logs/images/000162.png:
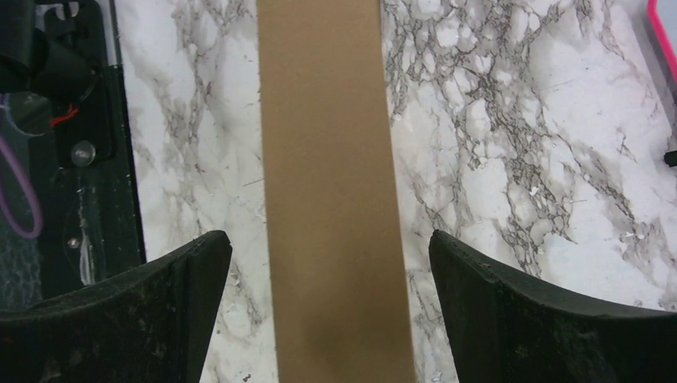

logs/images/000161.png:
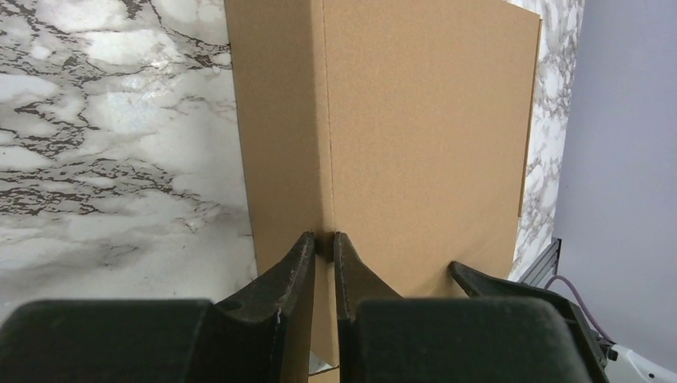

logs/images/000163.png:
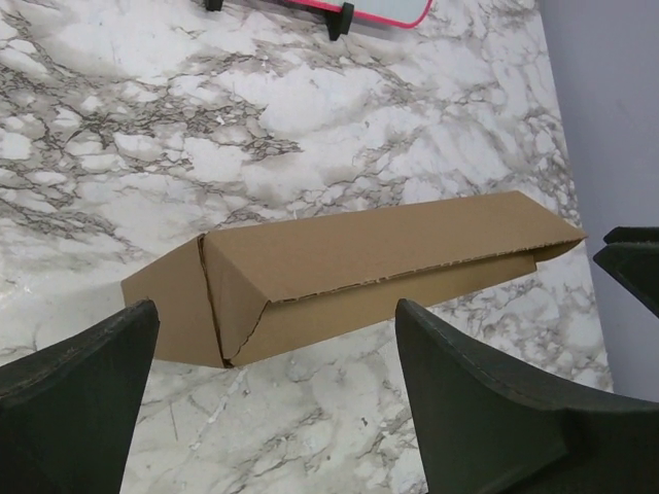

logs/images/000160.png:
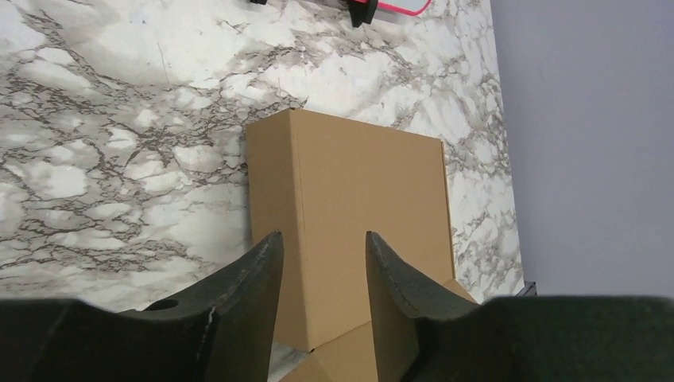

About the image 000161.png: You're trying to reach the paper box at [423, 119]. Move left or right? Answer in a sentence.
That's right.
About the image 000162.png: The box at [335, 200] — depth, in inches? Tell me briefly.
Somewhere near 6.1 inches.
